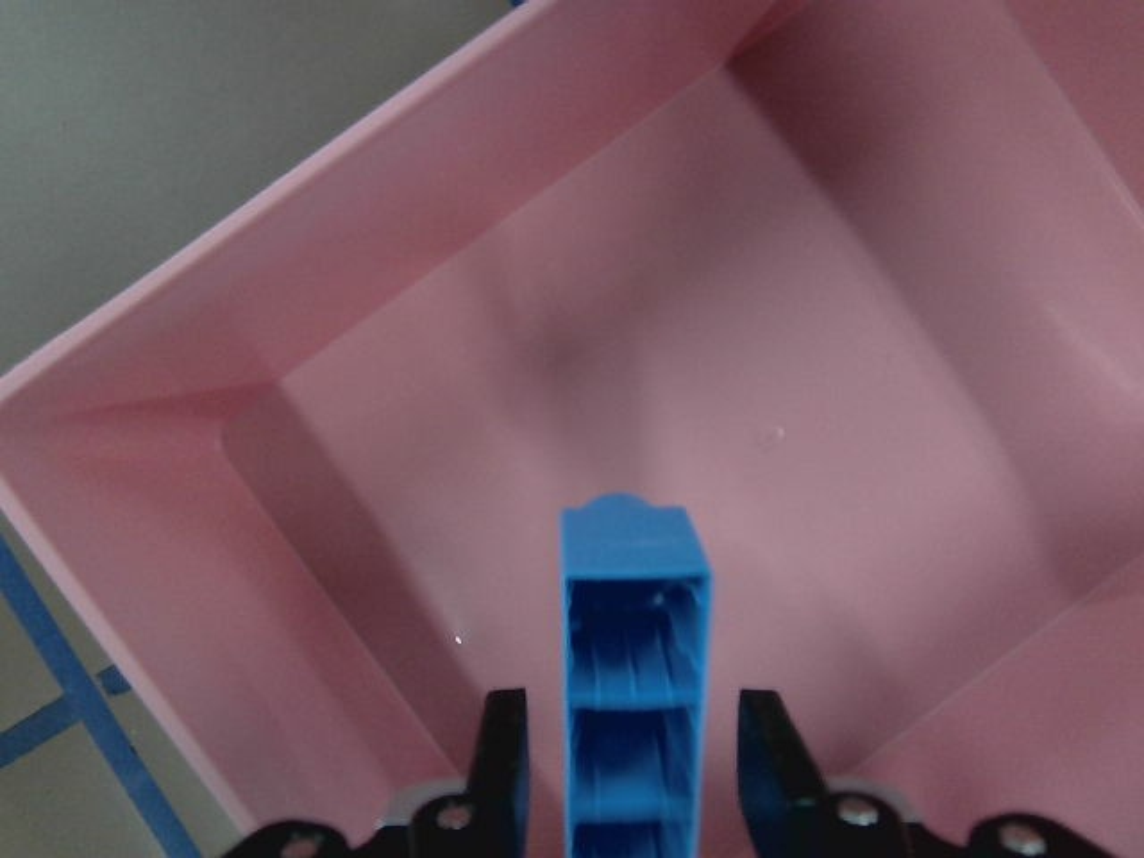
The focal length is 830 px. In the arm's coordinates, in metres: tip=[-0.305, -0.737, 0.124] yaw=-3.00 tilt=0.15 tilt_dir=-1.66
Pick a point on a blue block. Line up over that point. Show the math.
Blue block: at (637, 576)
Where the gripper would land: (636, 716)
Gap right in the image: about 0.002 m
Gap up in the image: about 0.027 m
Image right, in the arm's axes = (cos(yaw), sin(yaw)) = (cos(-3.00), sin(-3.00)) = (-0.990, -0.141)
Image up, in the arm's axes = (-sin(yaw), cos(yaw)) = (0.141, -0.990)
Move = gap right * image right + gap up * image up = 0.002 * (-0.990, -0.141) + 0.027 * (0.141, -0.990) = (0.002, -0.027) m
Target = tip + move = (-0.305, -0.737) + (0.002, -0.027) = (-0.303, -0.764) m
Distance to move = sqrt(0.002^2 + (-0.027)^2) = 0.027 m
Lined up before moving (within 0.02 m)? 0.027 >= 0.02, so no
